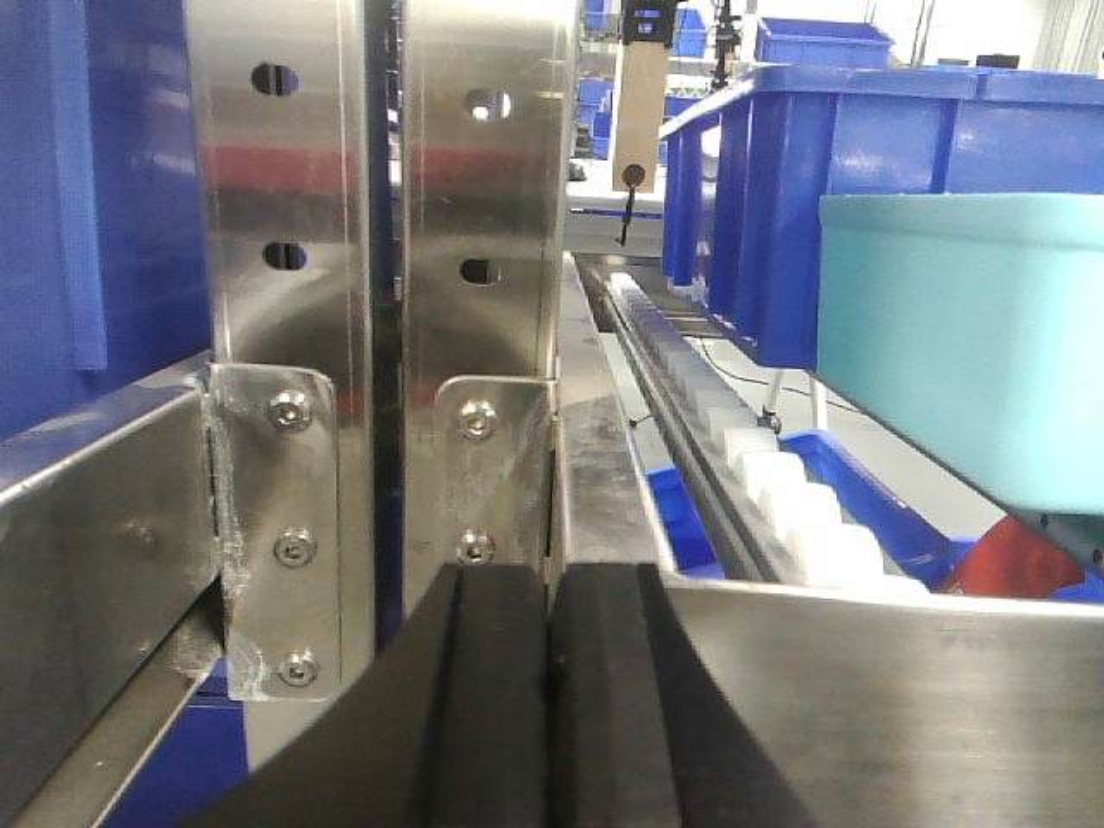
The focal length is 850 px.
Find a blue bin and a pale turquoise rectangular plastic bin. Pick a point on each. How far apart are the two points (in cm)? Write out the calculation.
Blue bin: at (806, 130), depth: about 48.6 cm
Pale turquoise rectangular plastic bin: at (963, 301), depth: about 33.0 cm
Gap in the image plane: about 11.1 cm
Depth gap = 48.6 - 33.0 = 15.6 cm
Distance = sqrt(gap in the image plane^2 + depth gap^2) = sqrt(11.1^2 + 15.6^2) = 19.1 cm
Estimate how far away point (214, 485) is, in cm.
27.3
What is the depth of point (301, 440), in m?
0.27
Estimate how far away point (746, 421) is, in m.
0.40
